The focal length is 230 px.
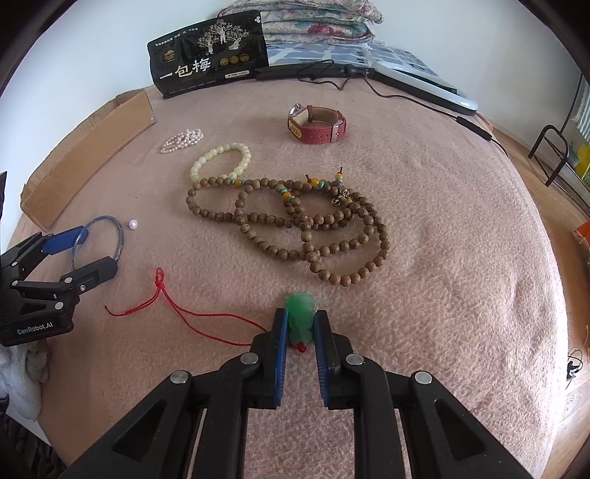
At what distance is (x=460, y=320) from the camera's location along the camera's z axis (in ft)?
0.371

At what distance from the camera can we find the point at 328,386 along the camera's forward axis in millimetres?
66

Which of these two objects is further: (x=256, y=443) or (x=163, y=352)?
(x=163, y=352)

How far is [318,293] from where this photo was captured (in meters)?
0.128

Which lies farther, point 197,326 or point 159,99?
point 159,99

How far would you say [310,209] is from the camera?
0.506 feet

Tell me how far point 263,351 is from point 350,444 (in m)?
0.073

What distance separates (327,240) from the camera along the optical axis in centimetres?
14.4

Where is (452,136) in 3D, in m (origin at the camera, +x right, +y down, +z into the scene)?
(0.211, -0.163, 0.223)

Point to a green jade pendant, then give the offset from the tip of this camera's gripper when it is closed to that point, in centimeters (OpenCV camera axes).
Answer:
(301, 315), offset (0.1, -0.6, -1.7)

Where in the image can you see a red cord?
[177,310]

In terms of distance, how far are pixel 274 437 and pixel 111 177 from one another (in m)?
0.315

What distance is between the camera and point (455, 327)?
0.365 ft

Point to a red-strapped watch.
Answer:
[317, 123]

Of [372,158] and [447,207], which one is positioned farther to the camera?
[372,158]

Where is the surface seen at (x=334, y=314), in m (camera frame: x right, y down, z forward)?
(0.021, 0.033, 0.121)

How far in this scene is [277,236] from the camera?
0.480 feet

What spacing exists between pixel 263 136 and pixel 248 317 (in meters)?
0.180

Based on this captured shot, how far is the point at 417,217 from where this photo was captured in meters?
0.152

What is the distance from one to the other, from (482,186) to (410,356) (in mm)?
197
